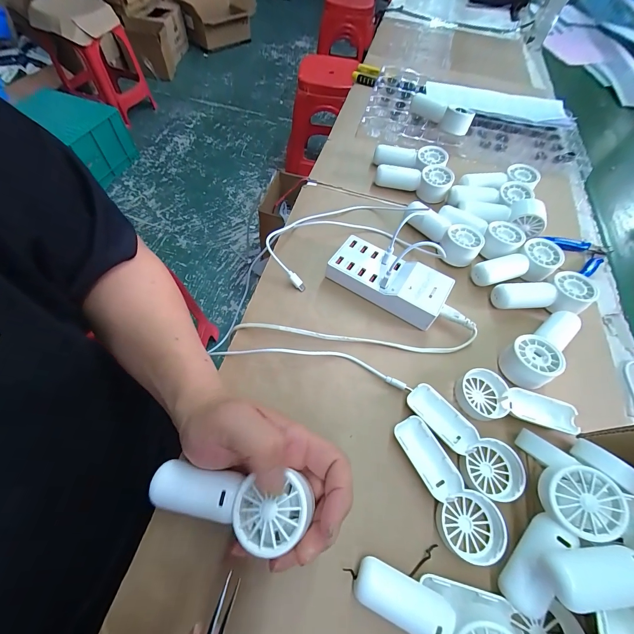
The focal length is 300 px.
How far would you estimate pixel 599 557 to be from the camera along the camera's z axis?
7.70 inches

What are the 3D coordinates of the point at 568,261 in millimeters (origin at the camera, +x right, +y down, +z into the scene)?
(351, -77, 414)

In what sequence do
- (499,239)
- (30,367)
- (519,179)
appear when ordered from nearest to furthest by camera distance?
(30,367), (499,239), (519,179)

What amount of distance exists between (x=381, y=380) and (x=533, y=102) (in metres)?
0.67

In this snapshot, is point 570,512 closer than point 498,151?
Yes

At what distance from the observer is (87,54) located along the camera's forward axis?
134.2 centimetres

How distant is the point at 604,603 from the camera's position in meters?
0.18

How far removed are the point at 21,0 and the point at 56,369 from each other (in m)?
2.16

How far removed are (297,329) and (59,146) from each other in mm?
257

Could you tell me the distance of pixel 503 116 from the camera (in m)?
0.56

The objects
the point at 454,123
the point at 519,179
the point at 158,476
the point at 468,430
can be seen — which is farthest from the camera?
the point at 454,123

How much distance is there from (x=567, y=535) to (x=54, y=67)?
8.179 feet

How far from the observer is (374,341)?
0.32m

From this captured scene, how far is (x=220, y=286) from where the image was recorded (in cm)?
118.9

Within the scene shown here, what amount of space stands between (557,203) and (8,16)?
2.43 metres

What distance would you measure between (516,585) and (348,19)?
217.9cm

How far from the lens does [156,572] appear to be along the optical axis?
21.6 centimetres

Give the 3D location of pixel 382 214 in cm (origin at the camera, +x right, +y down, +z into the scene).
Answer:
(9.3, -14.6, 42.2)

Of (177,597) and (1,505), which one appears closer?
(177,597)

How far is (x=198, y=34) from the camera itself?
1.95m

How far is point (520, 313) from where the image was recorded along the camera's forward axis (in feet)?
1.18

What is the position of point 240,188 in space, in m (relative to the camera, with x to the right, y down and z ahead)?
(-0.374, -0.631, 1.453)
